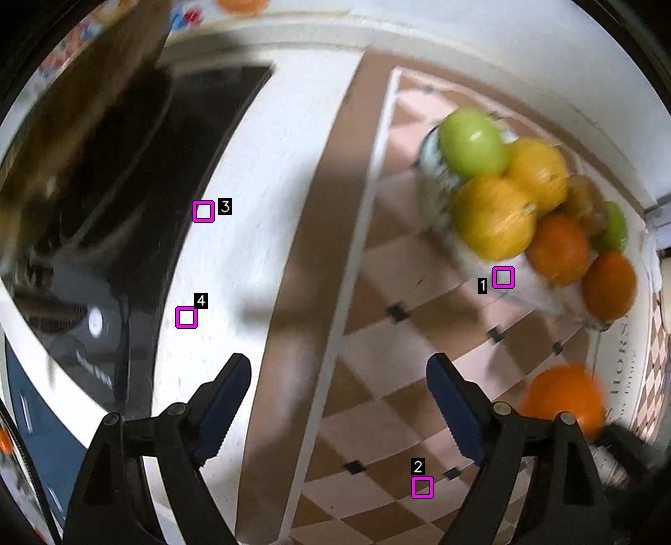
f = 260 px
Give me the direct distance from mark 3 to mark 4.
About 92 millimeters
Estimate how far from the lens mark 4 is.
About 181 millimeters
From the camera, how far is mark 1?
About 174 millimeters
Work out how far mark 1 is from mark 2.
About 189 millimeters
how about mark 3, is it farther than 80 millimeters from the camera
Yes
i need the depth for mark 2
About 160 millimeters
